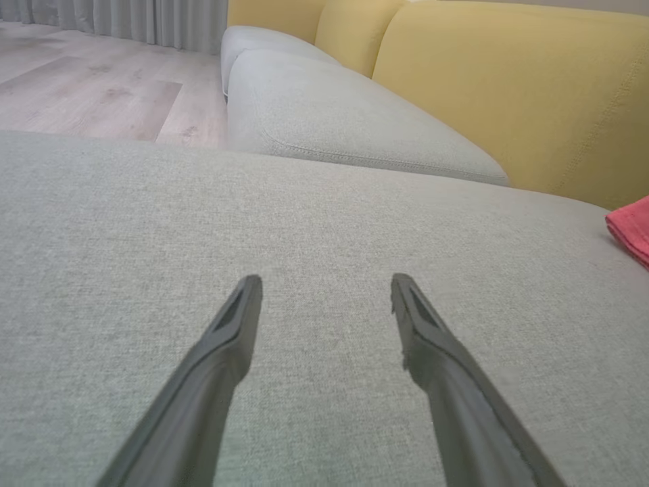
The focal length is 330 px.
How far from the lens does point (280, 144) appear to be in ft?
1.819

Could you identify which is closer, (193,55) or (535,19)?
(535,19)

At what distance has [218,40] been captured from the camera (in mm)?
3130

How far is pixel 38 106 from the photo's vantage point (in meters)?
1.300

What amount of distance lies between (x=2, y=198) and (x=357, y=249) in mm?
230

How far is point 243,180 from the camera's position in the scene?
0.285 m

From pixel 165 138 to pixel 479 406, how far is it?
1.454m

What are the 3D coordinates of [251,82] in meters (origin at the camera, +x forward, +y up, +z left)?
(0.890, 0.430, 0.194)

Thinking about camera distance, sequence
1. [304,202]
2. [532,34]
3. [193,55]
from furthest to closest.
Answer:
[193,55] → [532,34] → [304,202]

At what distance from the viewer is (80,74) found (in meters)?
1.780

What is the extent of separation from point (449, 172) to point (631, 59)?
36.4 cm

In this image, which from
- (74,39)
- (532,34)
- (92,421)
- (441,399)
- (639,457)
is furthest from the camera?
(74,39)

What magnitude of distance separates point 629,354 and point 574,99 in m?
0.629

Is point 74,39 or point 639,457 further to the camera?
point 74,39

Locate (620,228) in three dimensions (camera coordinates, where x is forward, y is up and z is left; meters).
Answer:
(0.364, 0.017, -0.337)

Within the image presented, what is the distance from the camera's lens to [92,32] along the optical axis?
2885mm

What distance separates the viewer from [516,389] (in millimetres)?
164

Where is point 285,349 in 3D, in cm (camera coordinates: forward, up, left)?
(15.3, -5.0, 1.8)

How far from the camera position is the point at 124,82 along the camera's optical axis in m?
1.807

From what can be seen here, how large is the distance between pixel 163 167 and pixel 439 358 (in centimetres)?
27.7

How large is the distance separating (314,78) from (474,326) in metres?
0.898

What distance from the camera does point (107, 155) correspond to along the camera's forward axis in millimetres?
281

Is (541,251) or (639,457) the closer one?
(639,457)
